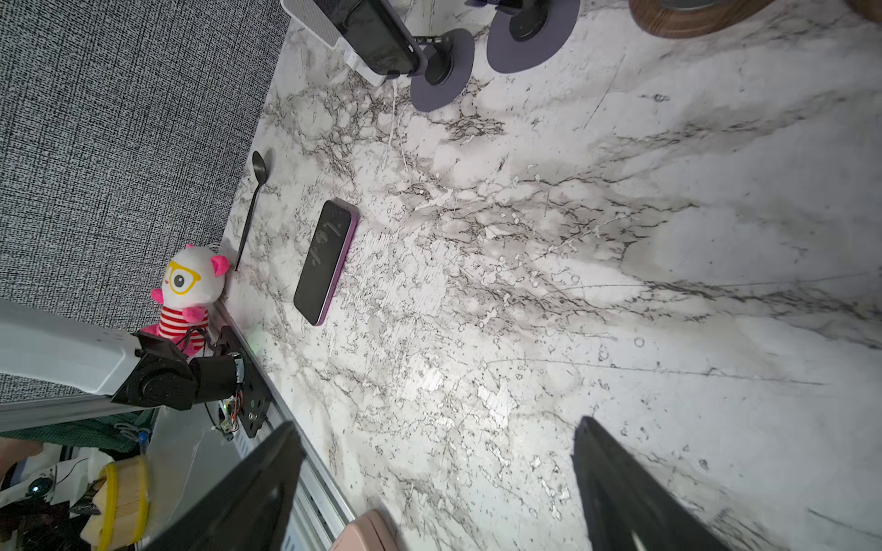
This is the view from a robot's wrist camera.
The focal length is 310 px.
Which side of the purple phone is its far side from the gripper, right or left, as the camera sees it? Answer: left
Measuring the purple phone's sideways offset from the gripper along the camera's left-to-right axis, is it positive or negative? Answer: negative
